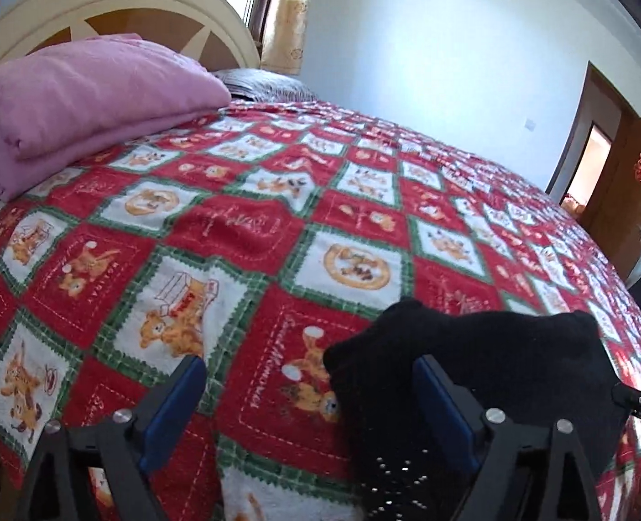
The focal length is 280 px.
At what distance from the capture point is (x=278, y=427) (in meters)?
0.110

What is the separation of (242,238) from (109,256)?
102 millimetres

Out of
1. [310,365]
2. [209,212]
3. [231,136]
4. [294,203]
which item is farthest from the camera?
[231,136]

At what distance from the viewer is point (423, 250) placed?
251 mm

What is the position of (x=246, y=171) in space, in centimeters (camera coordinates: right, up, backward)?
(-8.3, 10.3, -30.1)

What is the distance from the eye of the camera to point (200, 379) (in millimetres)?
95

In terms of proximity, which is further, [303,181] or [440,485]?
[303,181]

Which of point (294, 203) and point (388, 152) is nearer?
point (294, 203)

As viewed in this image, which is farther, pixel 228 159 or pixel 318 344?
pixel 228 159

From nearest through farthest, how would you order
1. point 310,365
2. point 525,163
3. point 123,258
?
point 310,365 < point 123,258 < point 525,163

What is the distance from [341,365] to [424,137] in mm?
1252

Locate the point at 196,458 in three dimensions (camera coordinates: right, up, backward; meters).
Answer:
(-0.054, -0.087, -0.091)

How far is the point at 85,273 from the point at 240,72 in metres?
1.108

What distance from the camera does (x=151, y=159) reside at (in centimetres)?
29.2

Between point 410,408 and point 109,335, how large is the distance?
0.525 feet

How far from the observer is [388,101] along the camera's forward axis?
1.950 metres

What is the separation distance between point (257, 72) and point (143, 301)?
3.921 ft

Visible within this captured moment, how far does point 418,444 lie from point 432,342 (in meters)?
0.046

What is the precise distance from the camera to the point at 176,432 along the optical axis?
0.069m

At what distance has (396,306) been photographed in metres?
0.132

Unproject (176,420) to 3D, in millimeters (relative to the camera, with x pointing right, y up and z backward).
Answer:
(-46, -51, -70)

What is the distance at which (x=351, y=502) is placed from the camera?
9.1 cm

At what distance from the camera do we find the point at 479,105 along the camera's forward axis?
5.751 feet
